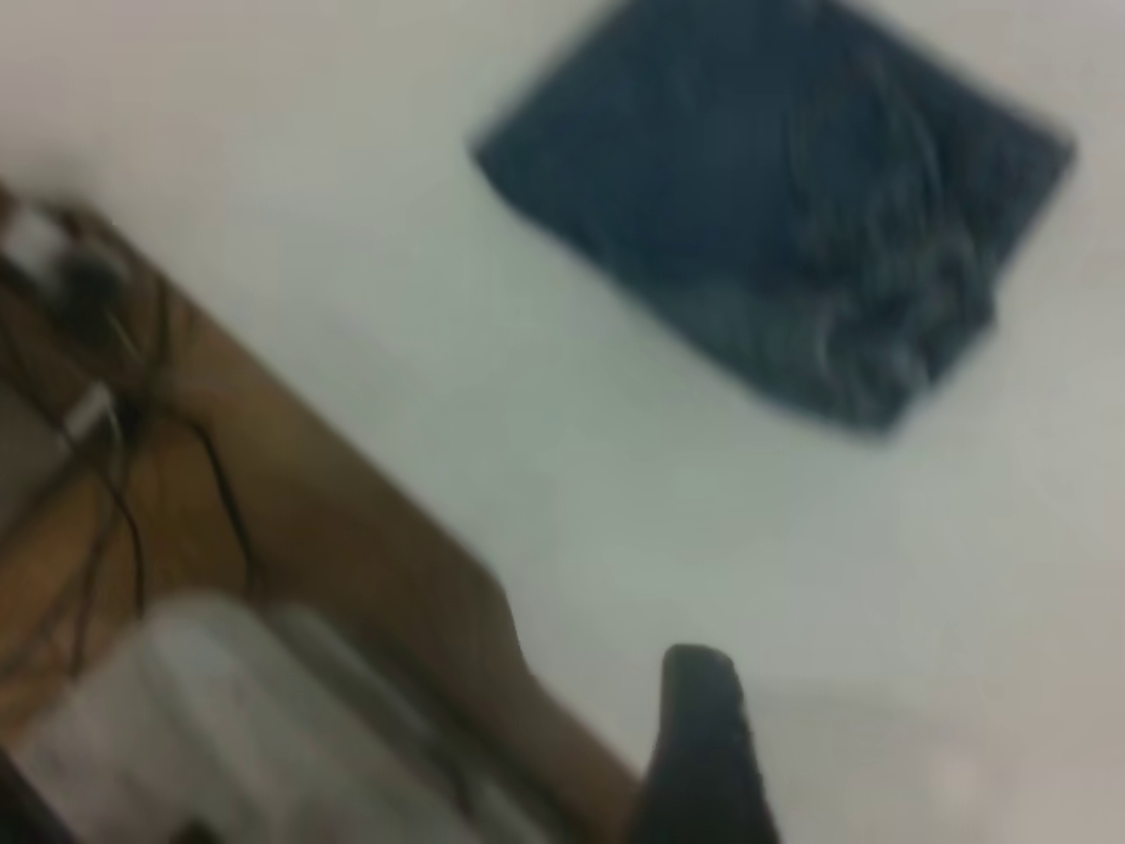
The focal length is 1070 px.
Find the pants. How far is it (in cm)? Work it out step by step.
Pixel: (772, 194)
Edges: (568, 56), (994, 313)
Span in the image = √((994 - 568)² + (313 - 56)²) = 498 px
Actual span ≈ 25.0 cm
Depth = focal length · actual span / span in the image = 1070 · 25.0 / 498 = 53.7 cm
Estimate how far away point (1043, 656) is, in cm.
48.2
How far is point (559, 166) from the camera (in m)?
0.55
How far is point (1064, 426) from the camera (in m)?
0.50
